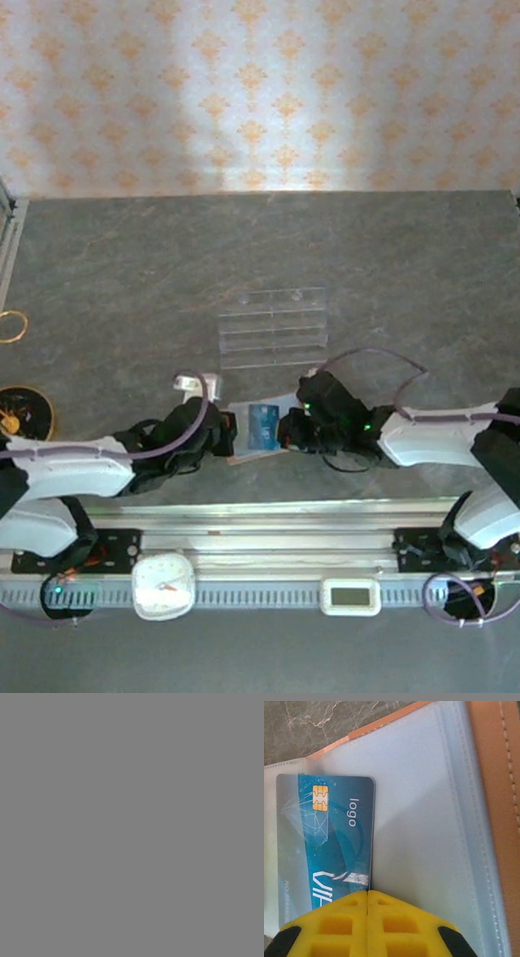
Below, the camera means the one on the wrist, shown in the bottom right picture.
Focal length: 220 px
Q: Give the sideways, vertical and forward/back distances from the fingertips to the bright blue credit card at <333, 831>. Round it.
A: 2 cm left, 3 cm up, 1 cm forward
